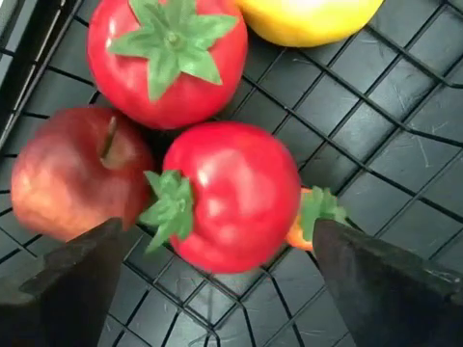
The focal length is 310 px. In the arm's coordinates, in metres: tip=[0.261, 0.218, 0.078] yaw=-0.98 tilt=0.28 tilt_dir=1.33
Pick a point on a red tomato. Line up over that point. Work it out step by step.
Red tomato: at (231, 198)
Spot straight below the gripper: (224, 221)
Offset right in the picture: about 0.003 m
Offset up in the picture: about 0.009 m
Picture right, in the arm's axes = (cos(yaw), sin(yaw)) = (cos(-0.98), sin(-0.98)) = (0.557, -0.830)
Picture up, in the arm's axes = (-sin(yaw), cos(yaw)) = (0.830, 0.557)
Move = offset right * picture right + offset up * picture up = 0.003 * (0.557, -0.830) + 0.009 * (0.830, 0.557) = (0.009, 0.003) m
Target = tip + move = (0.261, 0.218) + (0.009, 0.003) = (0.270, 0.221) m
Length of the move = sqrt(0.009^2 + 0.003^2) = 0.009 m
Already lined up (within 0.02 m)? 0.009 < 0.02, so yes
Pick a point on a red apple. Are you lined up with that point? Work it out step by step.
Red apple: at (77, 183)
Spot straight below the gripper: (224, 221)
Offset right in the picture: about -0.062 m
Offset up in the picture: about 0.013 m
Picture right, in the arm's axes = (cos(yaw), sin(yaw)) = (cos(-0.98), sin(-0.98)) = (0.557, -0.830)
Picture up, in the arm's axes = (-sin(yaw), cos(yaw)) = (0.830, 0.557)
Move = offset right * picture right + offset up * picture up = -0.062 * (0.557, -0.830) + 0.013 * (0.830, 0.557) = (-0.024, 0.059) m
Target = tip + move = (0.261, 0.218) + (-0.024, 0.059) = (0.237, 0.277) m
Length of the move = sqrt((-0.024)^2 + 0.059^2) = 0.064 m
Lined up (within 0.02 m)? 0.064 >= 0.02, so no
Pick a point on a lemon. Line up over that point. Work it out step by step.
Lemon: at (306, 18)
Spot straight below the gripper: (224, 221)
Offset right in the picture: about 0.032 m
Offset up in the picture: about 0.082 m
Picture right, in the arm's axes = (cos(yaw), sin(yaw)) = (cos(-0.98), sin(-0.98)) = (0.557, -0.830)
Picture up, in the arm's axes = (-sin(yaw), cos(yaw)) = (0.830, 0.557)
Move = offset right * picture right + offset up * picture up = 0.032 * (0.557, -0.830) + 0.082 * (0.830, 0.557) = (0.086, 0.019) m
Target = tip + move = (0.261, 0.218) + (0.086, 0.019) = (0.347, 0.237) m
Length of the move = sqrt(0.086^2 + 0.019^2) = 0.088 m
Already lined up (within 0.02 m)? 0.088 >= 0.02, so no
